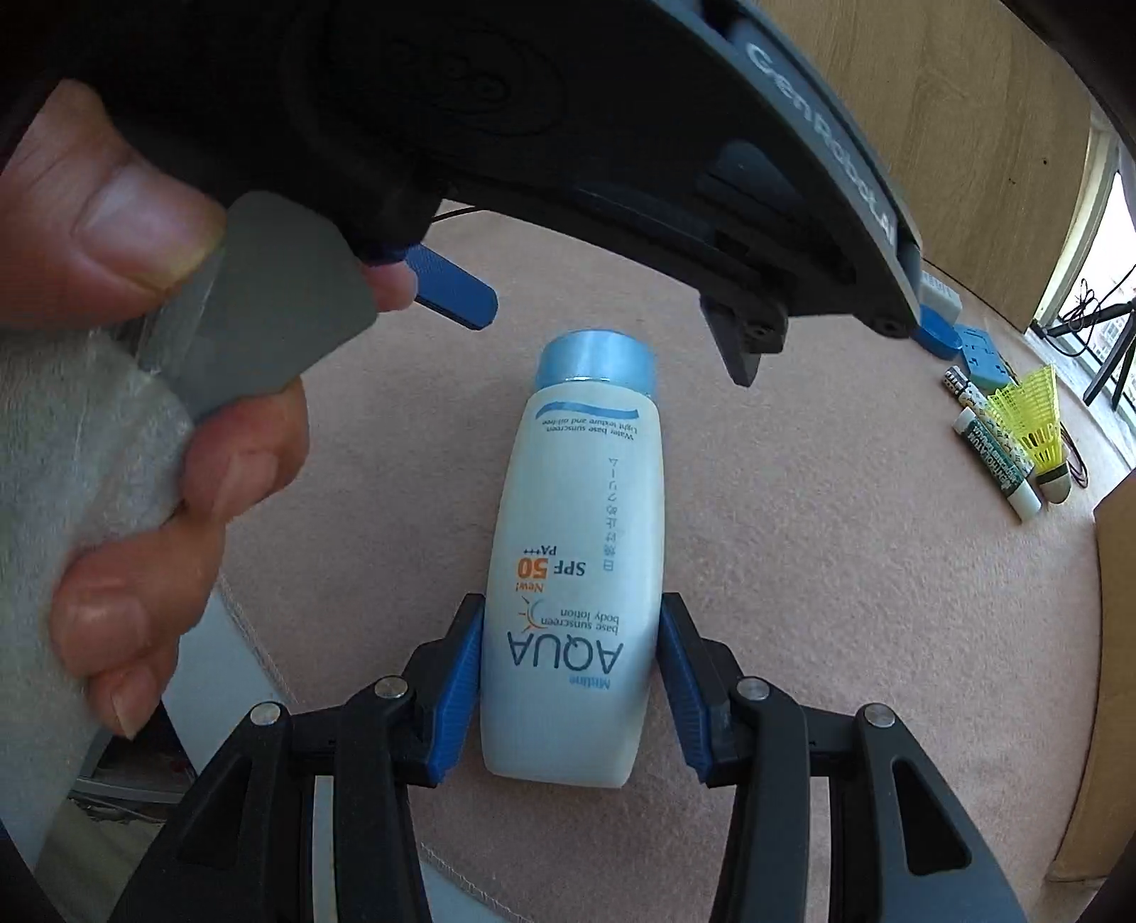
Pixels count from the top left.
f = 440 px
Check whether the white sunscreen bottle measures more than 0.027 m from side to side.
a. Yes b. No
a. Yes
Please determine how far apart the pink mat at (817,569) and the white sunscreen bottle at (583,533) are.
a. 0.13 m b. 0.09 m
b. 0.09 m
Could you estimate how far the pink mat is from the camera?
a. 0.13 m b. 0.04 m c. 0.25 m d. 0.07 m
a. 0.13 m
